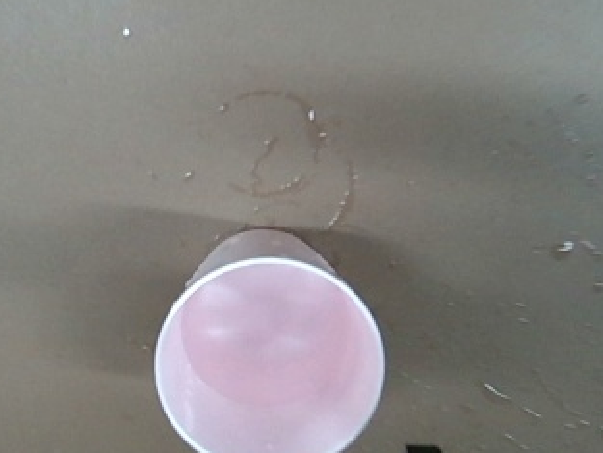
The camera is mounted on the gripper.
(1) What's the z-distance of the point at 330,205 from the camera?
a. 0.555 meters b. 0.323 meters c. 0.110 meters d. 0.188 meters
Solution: b
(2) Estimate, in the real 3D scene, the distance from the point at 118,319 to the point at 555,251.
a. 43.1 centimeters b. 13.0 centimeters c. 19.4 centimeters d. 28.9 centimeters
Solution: c
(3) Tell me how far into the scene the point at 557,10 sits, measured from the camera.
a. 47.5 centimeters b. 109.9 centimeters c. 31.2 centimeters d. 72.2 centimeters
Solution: c
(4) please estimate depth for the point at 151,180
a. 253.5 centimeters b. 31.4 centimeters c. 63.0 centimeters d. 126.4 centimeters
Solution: b
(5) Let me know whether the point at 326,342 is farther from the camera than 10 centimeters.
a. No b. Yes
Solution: b
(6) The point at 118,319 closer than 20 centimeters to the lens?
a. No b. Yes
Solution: a
